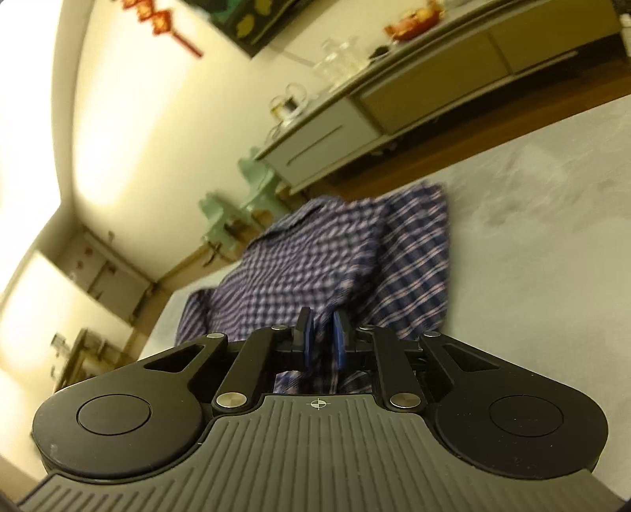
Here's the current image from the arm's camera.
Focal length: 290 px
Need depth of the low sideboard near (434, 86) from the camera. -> 86 centimeters.
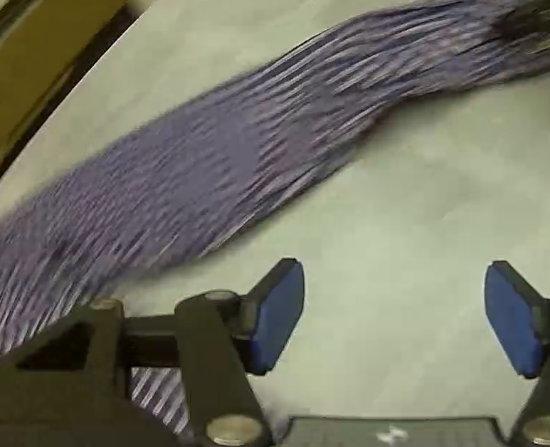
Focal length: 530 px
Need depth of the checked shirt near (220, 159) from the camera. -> 37 centimeters.
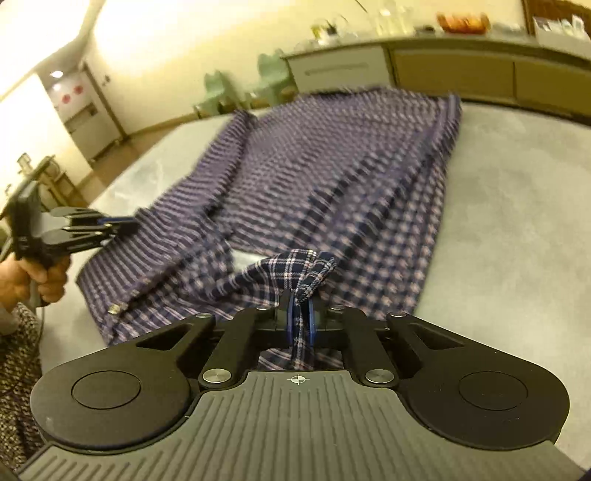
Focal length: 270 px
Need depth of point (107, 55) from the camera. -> 270 centimeters.
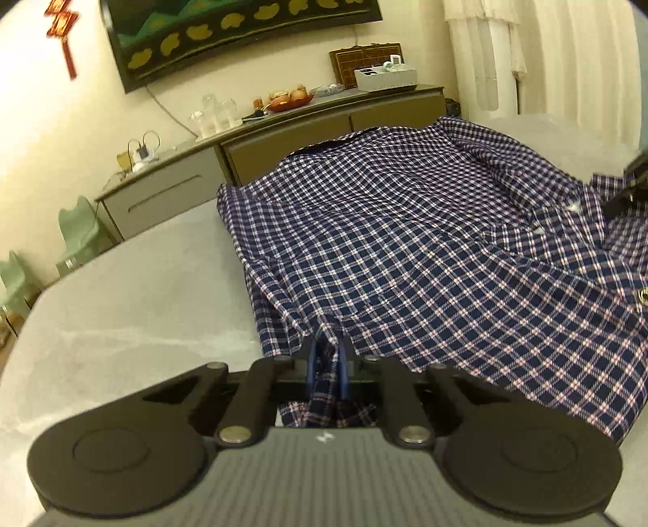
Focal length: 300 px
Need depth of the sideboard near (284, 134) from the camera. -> 121 centimeters.
